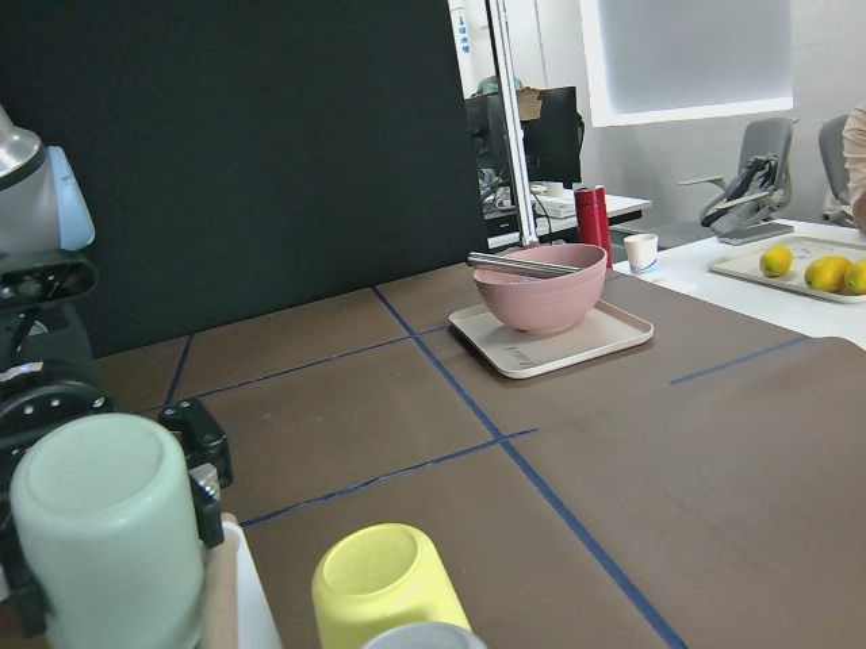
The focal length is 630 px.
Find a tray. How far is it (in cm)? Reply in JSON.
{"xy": [521, 354], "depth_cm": 86.6}
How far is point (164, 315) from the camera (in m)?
1.313
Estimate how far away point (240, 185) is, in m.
1.290
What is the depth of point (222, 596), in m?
0.248
